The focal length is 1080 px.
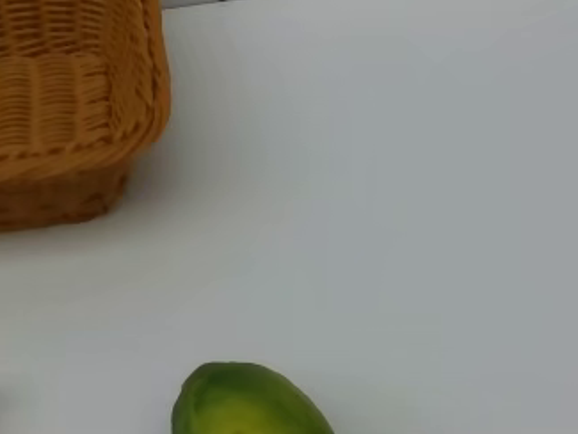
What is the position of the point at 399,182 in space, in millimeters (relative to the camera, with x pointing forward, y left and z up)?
(561, -56, 17)

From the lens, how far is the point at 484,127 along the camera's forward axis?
0.591 metres

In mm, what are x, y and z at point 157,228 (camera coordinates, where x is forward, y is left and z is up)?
(541, 66, -6)

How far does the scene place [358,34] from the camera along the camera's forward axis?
0.655 metres

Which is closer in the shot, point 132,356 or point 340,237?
point 132,356

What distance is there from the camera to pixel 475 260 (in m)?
0.522

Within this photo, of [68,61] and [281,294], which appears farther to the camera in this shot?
[68,61]

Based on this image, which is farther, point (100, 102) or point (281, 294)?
point (100, 102)

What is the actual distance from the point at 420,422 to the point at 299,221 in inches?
5.14

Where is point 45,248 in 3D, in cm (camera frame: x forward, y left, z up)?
(53.1, 12.1, -1.5)

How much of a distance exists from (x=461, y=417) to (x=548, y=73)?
242 mm

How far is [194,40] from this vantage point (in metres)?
0.656

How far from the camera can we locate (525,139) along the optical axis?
22.97 inches

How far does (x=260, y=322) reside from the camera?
1.623 ft

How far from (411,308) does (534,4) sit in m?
0.254

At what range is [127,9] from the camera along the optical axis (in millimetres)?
596

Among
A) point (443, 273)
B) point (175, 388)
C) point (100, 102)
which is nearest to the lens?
point (175, 388)

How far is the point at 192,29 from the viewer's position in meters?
0.664

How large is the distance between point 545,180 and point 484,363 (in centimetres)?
12.4

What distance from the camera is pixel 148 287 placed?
1.676 feet

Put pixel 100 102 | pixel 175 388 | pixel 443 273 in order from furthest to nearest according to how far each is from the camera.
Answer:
1. pixel 100 102
2. pixel 443 273
3. pixel 175 388

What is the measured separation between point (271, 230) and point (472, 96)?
0.484ft

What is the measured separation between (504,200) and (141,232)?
0.180 metres
